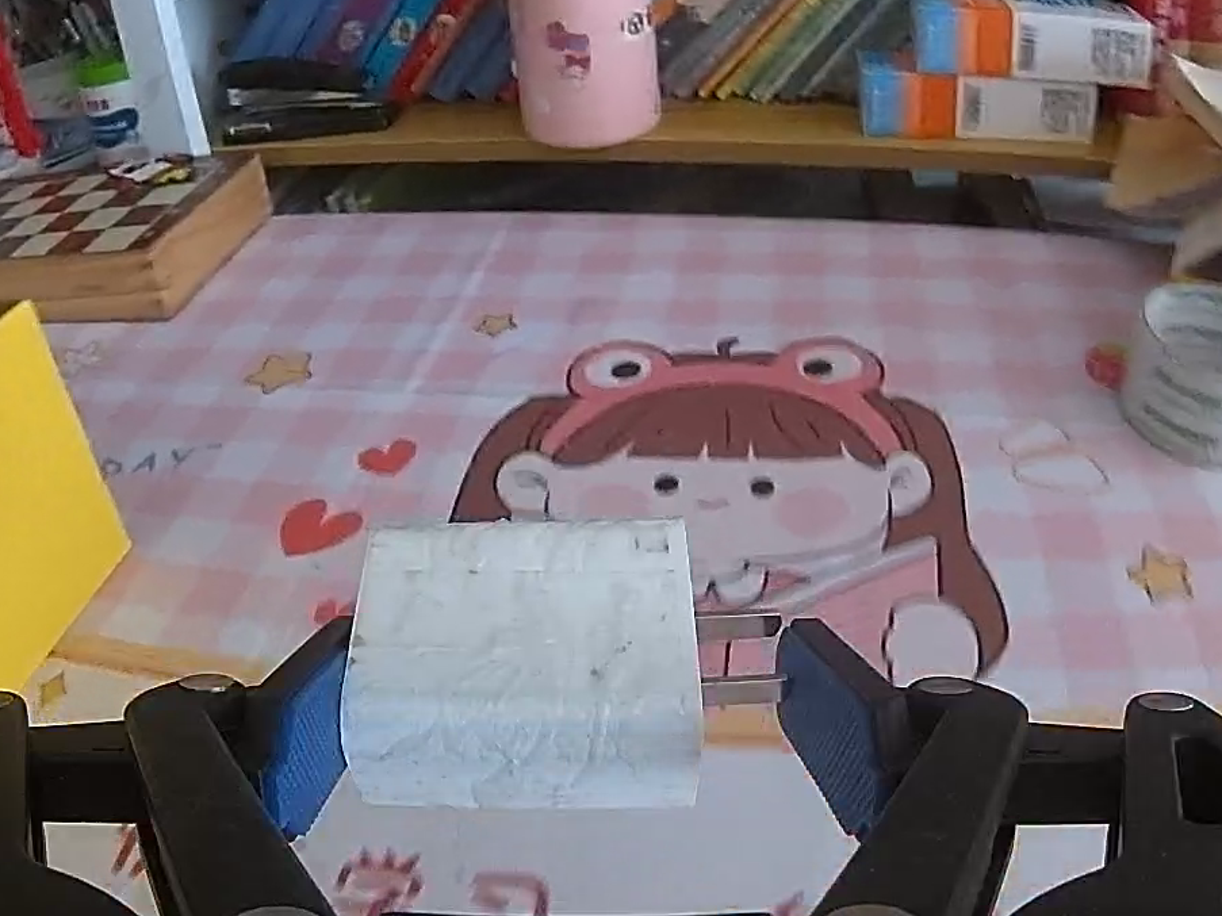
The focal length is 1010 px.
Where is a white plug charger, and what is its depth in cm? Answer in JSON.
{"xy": [523, 670], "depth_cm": 11.6}
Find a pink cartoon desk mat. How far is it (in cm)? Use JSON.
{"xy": [881, 310], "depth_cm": 47.6}
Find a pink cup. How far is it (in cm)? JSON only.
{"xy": [577, 6], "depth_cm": 53.3}
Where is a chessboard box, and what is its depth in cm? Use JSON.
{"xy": [66, 234], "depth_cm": 55.2}
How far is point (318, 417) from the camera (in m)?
0.449
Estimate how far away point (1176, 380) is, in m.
0.350
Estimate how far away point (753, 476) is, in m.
0.386
